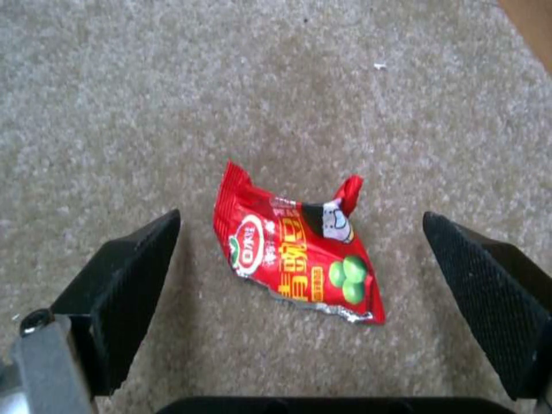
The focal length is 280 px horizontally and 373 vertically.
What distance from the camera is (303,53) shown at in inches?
6.96

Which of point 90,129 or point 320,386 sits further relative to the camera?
point 90,129

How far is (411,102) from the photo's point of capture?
17.1 centimetres

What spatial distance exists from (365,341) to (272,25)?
0.502 feet

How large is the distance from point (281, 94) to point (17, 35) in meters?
0.151

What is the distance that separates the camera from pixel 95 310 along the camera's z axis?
0.067 metres

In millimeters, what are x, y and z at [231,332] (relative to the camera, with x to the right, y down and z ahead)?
(-18, 38, 113)

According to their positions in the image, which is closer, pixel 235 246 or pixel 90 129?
pixel 235 246

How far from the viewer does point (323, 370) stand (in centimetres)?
11.1

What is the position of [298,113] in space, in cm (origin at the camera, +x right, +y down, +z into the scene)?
(1.2, -3.9, 15.9)

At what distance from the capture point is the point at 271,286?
115 millimetres

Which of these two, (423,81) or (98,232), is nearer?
(98,232)

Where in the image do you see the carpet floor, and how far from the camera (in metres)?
(144, 85), 0.155 metres

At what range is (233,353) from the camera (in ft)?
0.363

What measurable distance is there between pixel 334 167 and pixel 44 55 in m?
0.167

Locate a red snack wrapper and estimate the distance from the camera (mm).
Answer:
(296, 253), 113 mm

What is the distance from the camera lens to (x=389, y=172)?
15.0cm

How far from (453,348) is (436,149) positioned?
3.23 inches

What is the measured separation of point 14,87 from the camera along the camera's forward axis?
14.6cm
